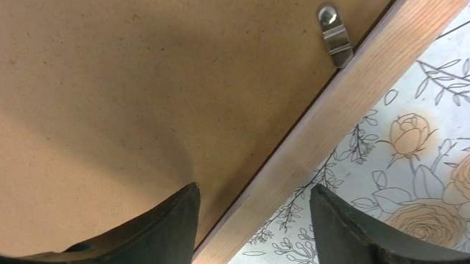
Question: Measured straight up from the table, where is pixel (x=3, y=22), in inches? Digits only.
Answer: 0.0

